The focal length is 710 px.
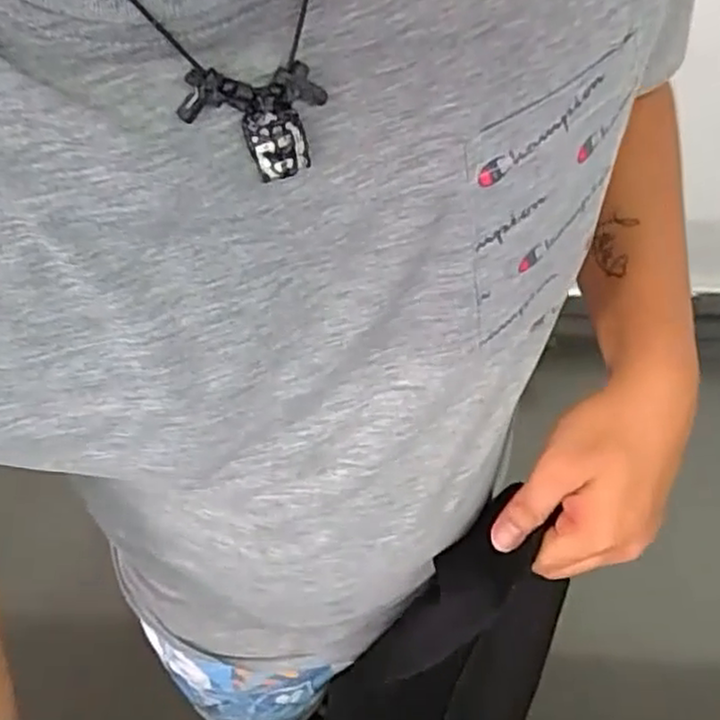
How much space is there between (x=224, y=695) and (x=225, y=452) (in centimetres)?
42.2

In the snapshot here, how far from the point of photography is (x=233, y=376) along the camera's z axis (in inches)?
10.04

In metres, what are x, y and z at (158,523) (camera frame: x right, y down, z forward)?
(-0.110, 0.089, 0.386)

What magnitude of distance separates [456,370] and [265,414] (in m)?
0.084

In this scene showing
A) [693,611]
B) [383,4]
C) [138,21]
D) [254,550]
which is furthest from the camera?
[693,611]

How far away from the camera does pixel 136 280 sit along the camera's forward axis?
0.727ft

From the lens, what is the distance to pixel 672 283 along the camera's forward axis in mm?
415

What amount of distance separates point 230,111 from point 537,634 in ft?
1.500

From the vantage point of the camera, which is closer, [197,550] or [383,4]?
[383,4]

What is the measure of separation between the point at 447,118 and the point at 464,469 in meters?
0.187

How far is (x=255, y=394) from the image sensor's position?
26.6 centimetres

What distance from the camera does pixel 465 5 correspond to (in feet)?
0.720

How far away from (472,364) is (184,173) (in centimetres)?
15.2

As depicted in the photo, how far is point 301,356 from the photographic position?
26.7 centimetres

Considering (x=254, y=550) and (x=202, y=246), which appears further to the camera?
(x=254, y=550)

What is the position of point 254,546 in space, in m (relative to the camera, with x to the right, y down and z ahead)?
(-0.055, 0.097, 0.369)

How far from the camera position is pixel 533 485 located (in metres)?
0.387

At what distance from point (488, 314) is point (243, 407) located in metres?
0.106

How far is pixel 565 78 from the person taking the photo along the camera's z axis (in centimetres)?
24.6

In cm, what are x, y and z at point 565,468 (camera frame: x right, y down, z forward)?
(10.9, 5.8, 37.8)

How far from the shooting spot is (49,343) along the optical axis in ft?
0.746

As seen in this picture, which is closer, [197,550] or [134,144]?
[134,144]

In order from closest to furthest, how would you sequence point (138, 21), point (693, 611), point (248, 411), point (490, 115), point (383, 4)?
point (138, 21), point (383, 4), point (490, 115), point (248, 411), point (693, 611)
